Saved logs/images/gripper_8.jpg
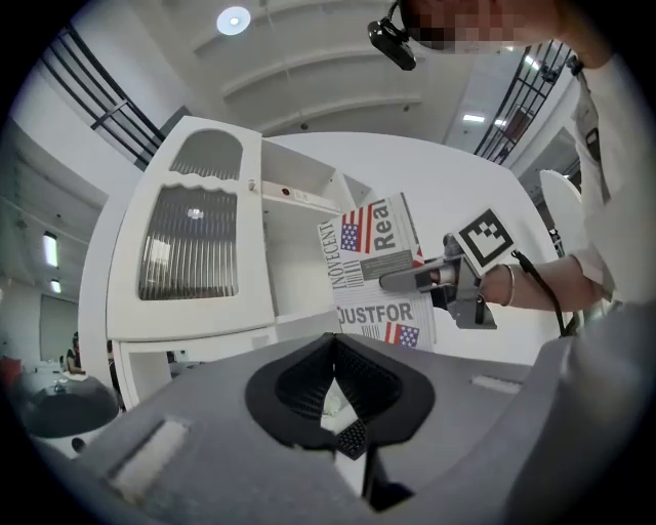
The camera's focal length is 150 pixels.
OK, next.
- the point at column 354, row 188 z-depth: 87 centimeters
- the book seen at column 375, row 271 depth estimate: 26 centimeters
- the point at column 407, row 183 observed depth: 109 centimeters
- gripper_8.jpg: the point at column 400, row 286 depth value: 22 centimeters
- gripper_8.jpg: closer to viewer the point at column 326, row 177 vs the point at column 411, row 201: the point at column 326, row 177
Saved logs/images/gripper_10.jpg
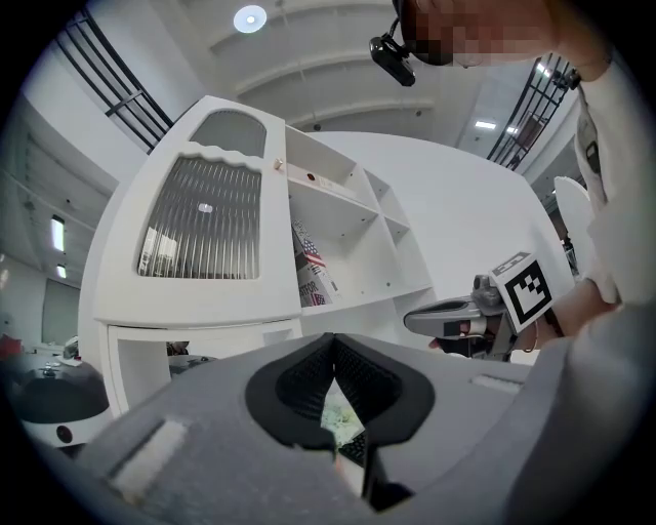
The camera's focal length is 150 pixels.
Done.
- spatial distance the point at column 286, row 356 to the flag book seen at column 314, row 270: 32 centimeters
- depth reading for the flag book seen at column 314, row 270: 40 centimeters
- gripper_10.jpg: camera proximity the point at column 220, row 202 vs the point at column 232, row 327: the point at column 232, row 327
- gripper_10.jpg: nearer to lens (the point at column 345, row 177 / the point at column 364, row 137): the point at column 345, row 177
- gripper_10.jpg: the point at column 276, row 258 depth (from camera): 25 centimeters
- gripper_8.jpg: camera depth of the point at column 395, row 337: 25 centimeters
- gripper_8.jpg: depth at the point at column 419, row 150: 126 centimeters
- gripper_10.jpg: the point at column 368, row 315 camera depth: 80 centimeters
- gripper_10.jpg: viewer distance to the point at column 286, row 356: 8 centimeters
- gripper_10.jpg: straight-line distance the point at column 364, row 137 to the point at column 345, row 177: 122 centimeters
